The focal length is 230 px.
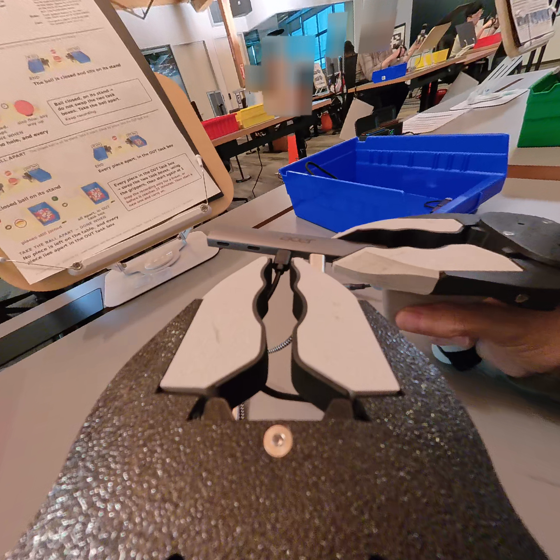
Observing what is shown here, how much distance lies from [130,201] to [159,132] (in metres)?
0.122

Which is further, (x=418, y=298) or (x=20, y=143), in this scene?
(x=20, y=143)

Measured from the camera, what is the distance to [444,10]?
4.442 m

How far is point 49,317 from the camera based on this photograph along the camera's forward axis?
17.13 inches

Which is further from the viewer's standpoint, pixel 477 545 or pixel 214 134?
pixel 214 134

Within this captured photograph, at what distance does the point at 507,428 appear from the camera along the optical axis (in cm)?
16.6

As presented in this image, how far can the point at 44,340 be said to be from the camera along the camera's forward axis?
382mm

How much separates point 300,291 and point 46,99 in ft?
1.503

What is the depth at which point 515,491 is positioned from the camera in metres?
0.143

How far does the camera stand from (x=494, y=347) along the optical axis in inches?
6.12

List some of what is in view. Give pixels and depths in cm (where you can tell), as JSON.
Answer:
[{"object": "braided cable", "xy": [282, 344]}, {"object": "grey USB hub", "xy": [272, 241], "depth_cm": 15.8}, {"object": "silver plug", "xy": [316, 260]}, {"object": "green bin", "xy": [542, 115], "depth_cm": 43.5}, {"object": "black USB-C plug", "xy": [282, 257], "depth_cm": 14.5}, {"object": "blue bin", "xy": [394, 194], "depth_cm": 27.2}]

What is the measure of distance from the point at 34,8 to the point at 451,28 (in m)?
5.282

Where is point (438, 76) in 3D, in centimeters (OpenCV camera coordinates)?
(178.2, -228.3, 263.7)

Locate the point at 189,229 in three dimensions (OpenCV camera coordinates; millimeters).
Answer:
(-188, -104, 485)

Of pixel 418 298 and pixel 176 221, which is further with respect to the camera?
pixel 176 221

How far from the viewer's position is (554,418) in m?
0.164

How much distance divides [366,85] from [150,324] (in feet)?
11.370

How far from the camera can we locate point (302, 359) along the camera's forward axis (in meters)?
0.071
